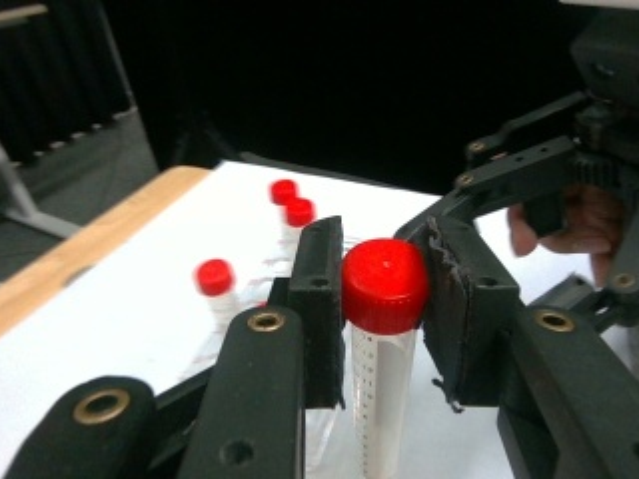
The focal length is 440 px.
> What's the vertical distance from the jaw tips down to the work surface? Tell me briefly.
The drop is 21.0 cm.
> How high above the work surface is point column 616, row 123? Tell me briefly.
Its height is 21.3 cm.
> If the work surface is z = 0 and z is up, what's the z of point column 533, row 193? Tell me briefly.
Its height is 18.3 cm.
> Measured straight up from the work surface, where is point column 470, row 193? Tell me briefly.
It's 18.5 cm up.
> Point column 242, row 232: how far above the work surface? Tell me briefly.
It's 0.0 cm up.
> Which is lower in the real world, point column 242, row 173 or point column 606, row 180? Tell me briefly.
Point column 242, row 173 is lower.
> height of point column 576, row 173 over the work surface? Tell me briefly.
It's 19.2 cm up.
